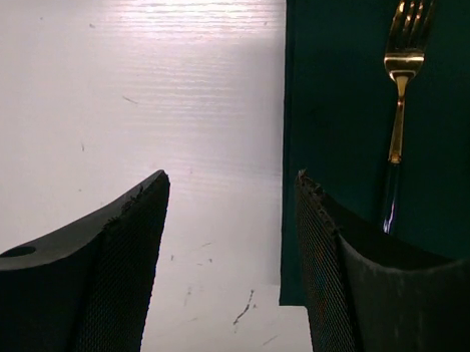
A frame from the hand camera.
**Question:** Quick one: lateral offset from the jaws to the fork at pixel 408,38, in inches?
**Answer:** 4.2 to the right

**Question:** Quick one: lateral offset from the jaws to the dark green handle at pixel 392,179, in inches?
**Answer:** 4.2 to the right

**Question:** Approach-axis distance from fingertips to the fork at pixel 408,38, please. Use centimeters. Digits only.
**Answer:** 11.9

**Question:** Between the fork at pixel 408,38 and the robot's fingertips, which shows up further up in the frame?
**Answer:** the fork at pixel 408,38

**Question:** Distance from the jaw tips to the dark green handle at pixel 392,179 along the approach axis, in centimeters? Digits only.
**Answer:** 6.6

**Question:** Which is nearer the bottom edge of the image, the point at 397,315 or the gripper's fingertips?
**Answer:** the point at 397,315

